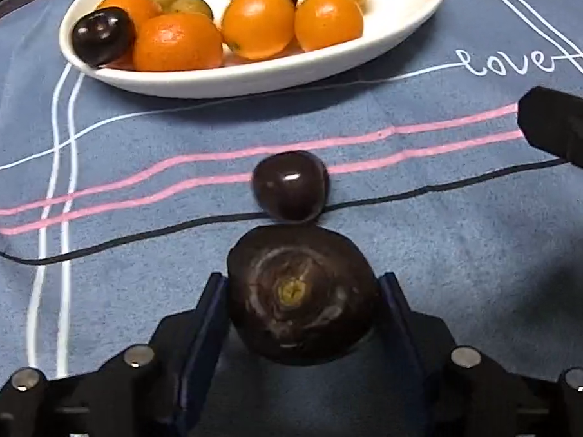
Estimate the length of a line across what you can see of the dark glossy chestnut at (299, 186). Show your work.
Actual size: about 2.8 cm
Opposite edges: (250, 186), (330, 186)
Apparent size = 330 - 250 = 80 px
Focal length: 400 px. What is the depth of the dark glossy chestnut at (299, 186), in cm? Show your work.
Distance from the camera = focal length * actual size / apparent size = 400 * 2.8 / 80 = 14.0 cm
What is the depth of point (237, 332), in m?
0.115
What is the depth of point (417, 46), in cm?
20.8
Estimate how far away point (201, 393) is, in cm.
7.9
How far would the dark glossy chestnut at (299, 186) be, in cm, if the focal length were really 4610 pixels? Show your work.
Distance from the camera = focal length * actual size / apparent size = 4610 * 2.8 / 80 = 161.3 cm
